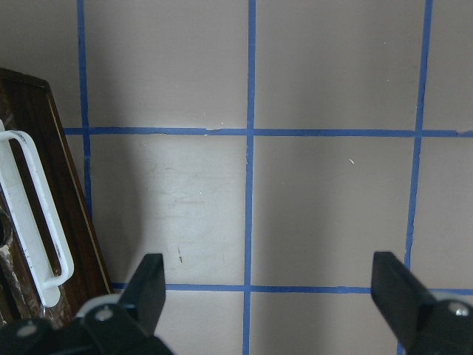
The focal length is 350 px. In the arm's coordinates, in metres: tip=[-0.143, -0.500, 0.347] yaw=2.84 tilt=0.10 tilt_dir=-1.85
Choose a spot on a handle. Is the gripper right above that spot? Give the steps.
Handle: pixel (46, 282)
Where the gripper would land: (256, 178)
Gap right in the image: about -0.212 m
Gap up in the image: about -0.085 m
Image right, in the arm's axes = (cos(yaw), sin(yaw)) = (cos(2.84), sin(2.84)) = (-0.955, 0.297)
Image up, in the arm's axes = (-sin(yaw), cos(yaw)) = (-0.297, -0.955)
Move = gap right * image right + gap up * image up = -0.212 * (-0.955, 0.297) + (-0.085) * (-0.297, -0.955) = (0.228, 0.018) m
New position = tip + move = (-0.143, -0.500) + (0.228, 0.018) = (0.085, -0.482) m
Distance to move = sqrt(0.228^2 + 0.018^2) = 0.229 m
Lined up (within 0.02 m)? 0.229 >= 0.02, so no
